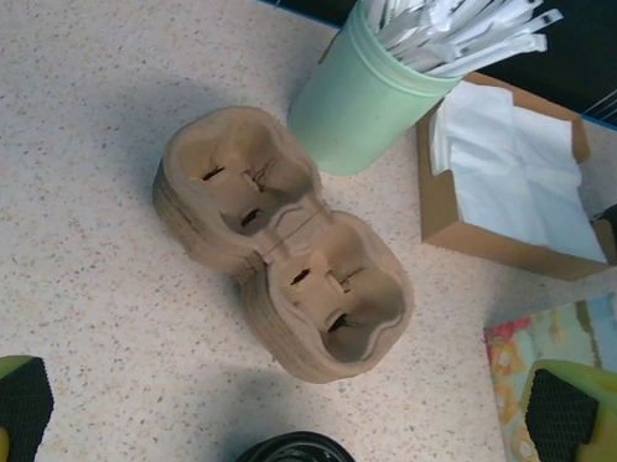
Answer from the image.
### how far away is point (564, 296) from the camera in this shot
Options: 56.8cm | 118.9cm | 27.2cm | 248.7cm
56.8cm

### which is nearer, the napkin box near (512, 175) or point (0, 40)
Options: the napkin box near (512, 175) | point (0, 40)
point (0, 40)

### Determine whether point (459, 232) is positioned farther from the camera than point (202, 453).
Options: No | Yes
Yes

### How much distance separates the camera from the cardboard cup carrier near (283, 243)?
Options: 33.9cm | 67.0cm | 261.1cm | 132.2cm
33.9cm

### Looking at this photo, what's the depth of point (3, 243)?
Options: 19.5cm | 10.9cm | 34.7cm
34.7cm

### What distance separates point (509, 17) from point (3, 243)?
Options: 24.3cm | 42.3cm
42.3cm

### Camera distance of point (509, 17)?
Options: 37.3cm | 8.7cm | 4.2cm | 18.0cm
37.3cm

